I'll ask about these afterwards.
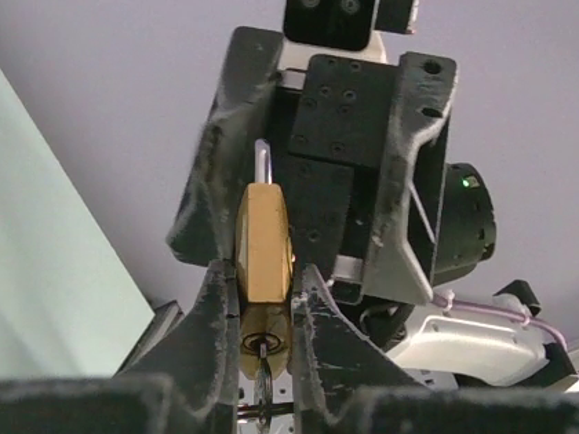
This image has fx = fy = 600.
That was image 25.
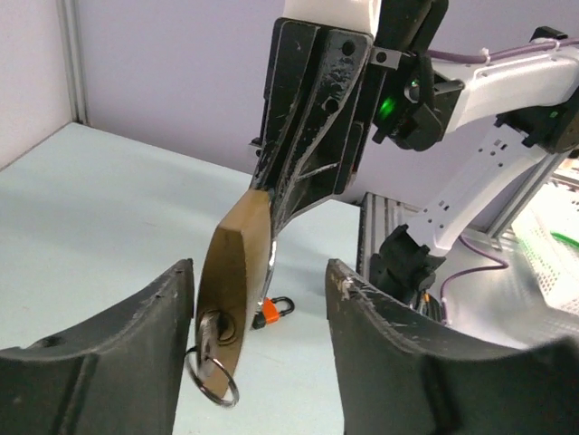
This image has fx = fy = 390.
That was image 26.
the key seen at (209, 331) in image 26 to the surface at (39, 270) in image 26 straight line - 56.2 centimeters
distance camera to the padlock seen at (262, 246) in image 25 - 12.4 centimeters
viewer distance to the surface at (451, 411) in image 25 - 3.4 centimeters
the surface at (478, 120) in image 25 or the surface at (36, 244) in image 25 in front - the surface at (36, 244) in image 25
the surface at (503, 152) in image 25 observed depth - 74.4 centimeters
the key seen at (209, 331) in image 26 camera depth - 13.6 centimeters
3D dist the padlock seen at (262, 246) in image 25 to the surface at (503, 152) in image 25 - 68.3 centimeters
